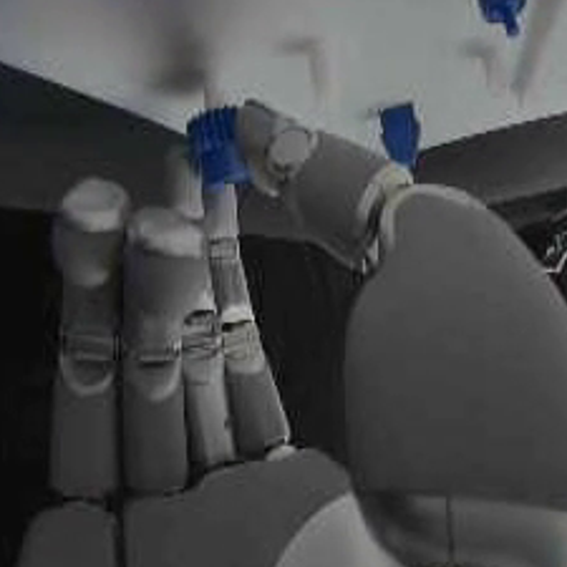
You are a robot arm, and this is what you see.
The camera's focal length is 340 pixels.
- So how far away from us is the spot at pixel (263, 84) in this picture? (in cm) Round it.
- 13 cm
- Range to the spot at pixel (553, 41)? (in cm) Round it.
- 9 cm
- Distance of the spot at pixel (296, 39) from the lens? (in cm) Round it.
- 10 cm
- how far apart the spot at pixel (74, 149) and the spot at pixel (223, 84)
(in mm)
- 90 mm
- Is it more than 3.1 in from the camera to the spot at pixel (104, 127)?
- yes
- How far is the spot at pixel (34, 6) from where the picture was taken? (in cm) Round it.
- 6 cm
